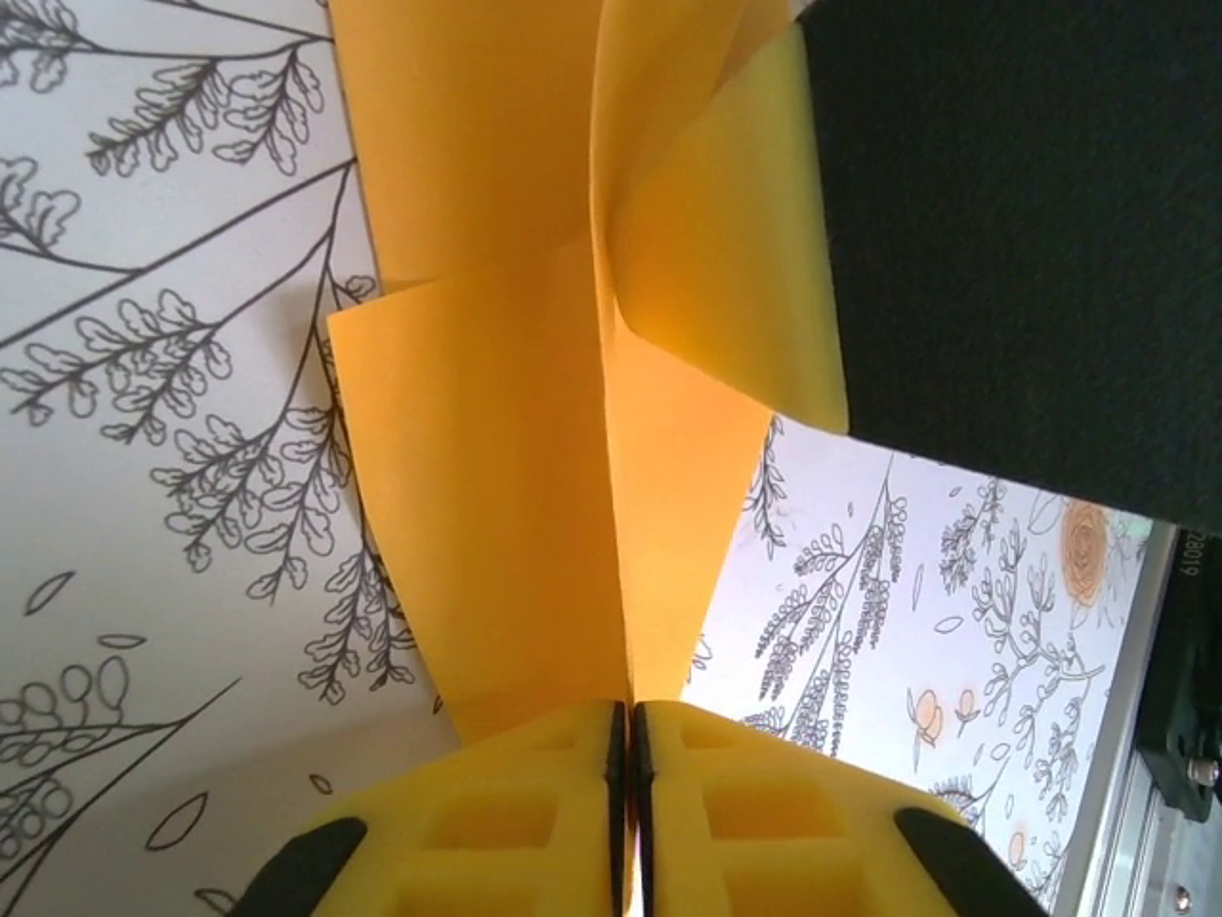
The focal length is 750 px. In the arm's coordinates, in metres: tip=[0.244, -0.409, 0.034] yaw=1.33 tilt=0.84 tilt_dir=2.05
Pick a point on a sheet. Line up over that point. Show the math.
Sheet: pixel (214, 673)
Where the gripper would land: (554, 705)
Offset right in the image ≈ -0.044 m
Offset up in the image ≈ 0.012 m
Image right, in the arm's axes = (cos(yaw), sin(yaw)) = (cos(1.33), sin(1.33)) = (0.238, 0.971)
Image up, in the arm's axes = (-sin(yaw), cos(yaw)) = (-0.971, 0.238)
Move = offset right * image right + offset up * image up = -0.044 * (0.238, 0.971) + 0.012 * (-0.971, 0.238) = (-0.022, -0.040) m
New position = tip + move = (0.244, -0.409) + (-0.022, -0.040) = (0.222, -0.449) m
Distance to move = sqrt((-0.022)^2 + (-0.040)^2) = 0.046 m
Lined up before the move (within 0.02 m)? 0.046 >= 0.02, so no
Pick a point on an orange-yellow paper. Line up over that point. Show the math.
Orange-yellow paper: pixel (554, 472)
Where the gripper would land: (554, 705)
Offset right in the image ≈ -0.007 m
Offset up in the image ≈ 0.033 m
Image right, in the arm's axes = (cos(yaw), sin(yaw)) = (cos(1.33), sin(1.33)) = (0.238, 0.971)
Image up, in the arm's axes = (-sin(yaw), cos(yaw)) = (-0.971, 0.238)
Move = offset right * image right + offset up * image up = -0.007 * (0.238, 0.971) + 0.033 * (-0.971, 0.238) = (-0.034, 0.001) m
New position = tip + move = (0.244, -0.409) + (-0.034, 0.001) = (0.210, -0.408) m
Distance to move = sqrt((-0.034)^2 + 0.001^2) = 0.034 m
Lined up before the move (within 0.02 m)? 0.034 >= 0.02, so no
